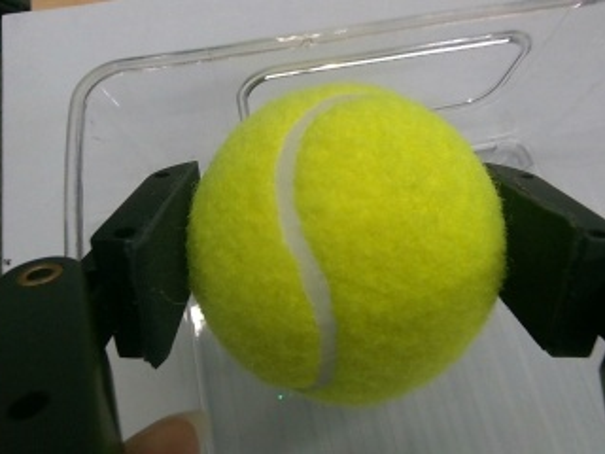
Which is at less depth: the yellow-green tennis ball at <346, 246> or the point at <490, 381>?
yellow-green tennis ball at <346, 246>

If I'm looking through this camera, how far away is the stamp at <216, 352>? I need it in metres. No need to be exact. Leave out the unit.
stamp not visible

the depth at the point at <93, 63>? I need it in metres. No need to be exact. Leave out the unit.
0.20

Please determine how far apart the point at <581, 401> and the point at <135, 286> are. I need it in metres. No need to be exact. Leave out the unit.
0.15

